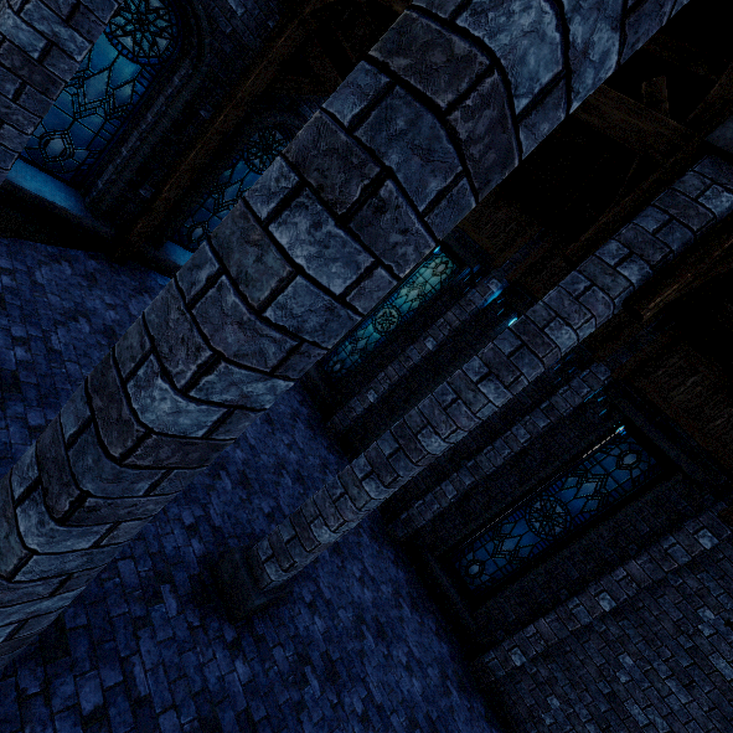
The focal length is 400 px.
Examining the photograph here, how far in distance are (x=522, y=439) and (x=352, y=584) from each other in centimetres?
430

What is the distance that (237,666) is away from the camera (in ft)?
14.3

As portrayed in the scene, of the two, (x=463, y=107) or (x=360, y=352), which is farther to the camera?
(x=360, y=352)

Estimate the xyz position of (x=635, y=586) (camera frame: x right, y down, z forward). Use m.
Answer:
(4.63, 3.78, 6.64)

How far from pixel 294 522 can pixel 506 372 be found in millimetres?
2919

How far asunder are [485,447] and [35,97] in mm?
8499

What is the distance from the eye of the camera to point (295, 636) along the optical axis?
520cm

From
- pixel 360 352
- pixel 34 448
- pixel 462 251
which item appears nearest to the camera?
pixel 34 448

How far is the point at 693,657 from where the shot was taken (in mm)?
6143

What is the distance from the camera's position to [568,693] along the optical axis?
22.3ft

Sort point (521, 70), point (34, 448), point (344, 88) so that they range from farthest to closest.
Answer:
point (34, 448)
point (344, 88)
point (521, 70)

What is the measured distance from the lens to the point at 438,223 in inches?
57.3

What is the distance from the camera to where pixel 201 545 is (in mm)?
5139

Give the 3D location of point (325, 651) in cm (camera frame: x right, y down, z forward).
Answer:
(-56, 393, 538)

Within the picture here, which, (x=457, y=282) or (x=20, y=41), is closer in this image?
(x=20, y=41)

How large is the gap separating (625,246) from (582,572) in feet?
21.0

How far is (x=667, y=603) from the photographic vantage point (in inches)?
253

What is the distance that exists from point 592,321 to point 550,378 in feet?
16.3

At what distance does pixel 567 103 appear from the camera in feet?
4.45

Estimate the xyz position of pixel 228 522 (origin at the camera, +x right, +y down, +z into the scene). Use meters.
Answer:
(-1.99, 2.27, 5.74)

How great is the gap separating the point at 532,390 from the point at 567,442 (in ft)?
4.08

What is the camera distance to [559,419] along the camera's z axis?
7925mm

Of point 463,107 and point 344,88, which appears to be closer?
point 463,107
